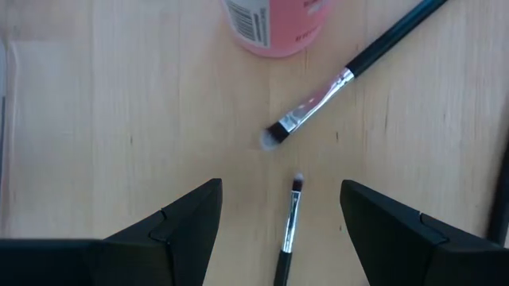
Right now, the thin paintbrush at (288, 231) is 1 inch from the gripper tips.
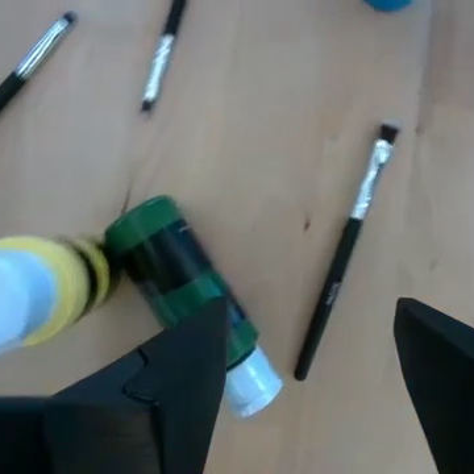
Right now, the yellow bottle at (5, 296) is 3 inches from the gripper tips.
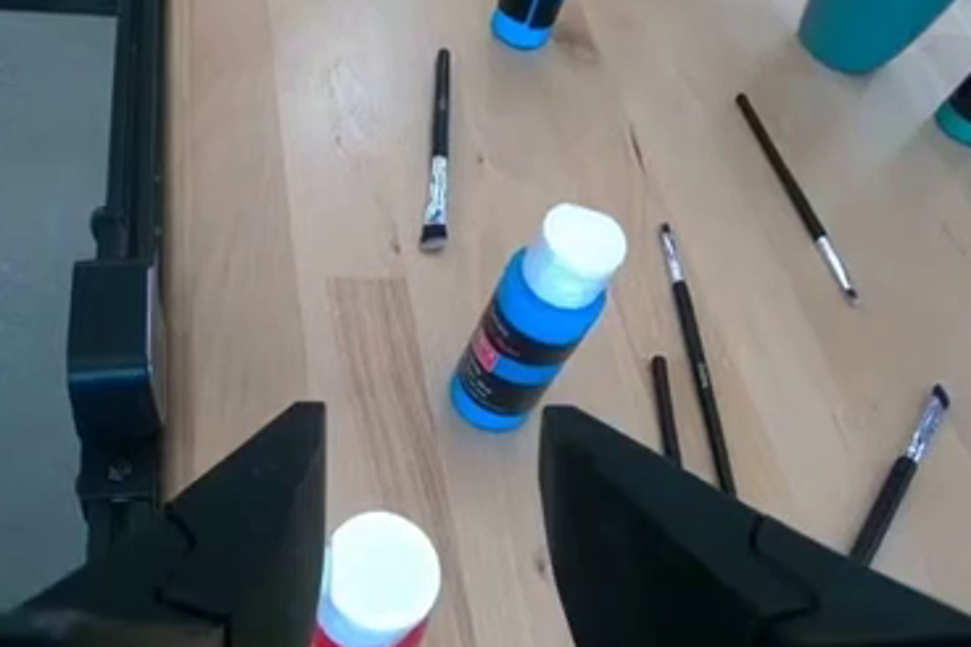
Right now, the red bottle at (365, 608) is 4 inches from the gripper tips.
